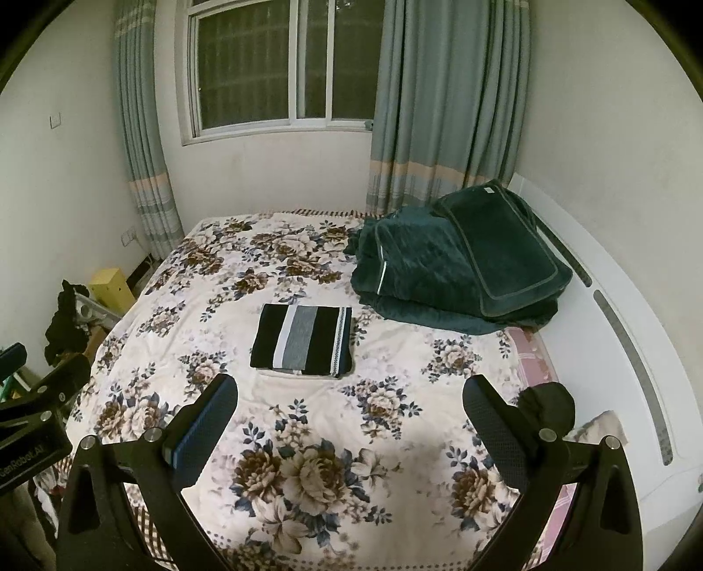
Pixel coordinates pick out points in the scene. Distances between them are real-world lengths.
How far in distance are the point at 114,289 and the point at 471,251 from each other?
1.995 metres

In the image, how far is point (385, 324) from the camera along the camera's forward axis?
94.0 cm

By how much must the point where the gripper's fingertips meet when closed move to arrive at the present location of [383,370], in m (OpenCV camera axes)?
(0.111, 0.192, 0.683)

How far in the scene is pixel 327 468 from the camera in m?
0.592

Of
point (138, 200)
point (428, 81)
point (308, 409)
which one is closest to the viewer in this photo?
point (308, 409)

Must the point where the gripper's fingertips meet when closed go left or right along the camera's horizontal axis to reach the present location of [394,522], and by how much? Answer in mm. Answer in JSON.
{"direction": "right", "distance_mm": 115}

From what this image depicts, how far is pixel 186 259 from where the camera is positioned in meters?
1.188

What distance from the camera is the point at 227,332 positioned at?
0.882m

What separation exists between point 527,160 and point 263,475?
1.781m

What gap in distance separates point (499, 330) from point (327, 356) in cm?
66.3

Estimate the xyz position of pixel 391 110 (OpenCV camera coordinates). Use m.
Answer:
(0.231, -0.971, 1.166)

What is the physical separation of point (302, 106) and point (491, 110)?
1114mm

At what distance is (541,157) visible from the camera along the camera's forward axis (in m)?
0.972

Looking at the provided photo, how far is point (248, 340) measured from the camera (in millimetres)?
867

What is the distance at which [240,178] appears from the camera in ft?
5.167

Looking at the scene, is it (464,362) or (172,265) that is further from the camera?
(172,265)

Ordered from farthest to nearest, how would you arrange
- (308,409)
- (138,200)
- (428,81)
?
(138,200) → (428,81) → (308,409)

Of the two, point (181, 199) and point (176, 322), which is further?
point (181, 199)

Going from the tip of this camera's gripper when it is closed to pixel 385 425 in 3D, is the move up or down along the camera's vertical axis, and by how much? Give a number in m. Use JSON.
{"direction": "down", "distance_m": 0.320}

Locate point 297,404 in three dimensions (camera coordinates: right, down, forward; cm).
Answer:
(-14.0, 30.5, 72.0)

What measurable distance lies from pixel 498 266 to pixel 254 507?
1057 mm

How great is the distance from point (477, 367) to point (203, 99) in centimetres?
221.2

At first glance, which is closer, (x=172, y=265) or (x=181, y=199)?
(x=172, y=265)

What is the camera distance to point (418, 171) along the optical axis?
4.717ft

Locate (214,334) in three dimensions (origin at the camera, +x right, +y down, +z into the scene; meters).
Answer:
(-0.465, 0.135, 0.870)

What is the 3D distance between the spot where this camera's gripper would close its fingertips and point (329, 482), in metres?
0.611

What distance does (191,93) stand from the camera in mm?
1230
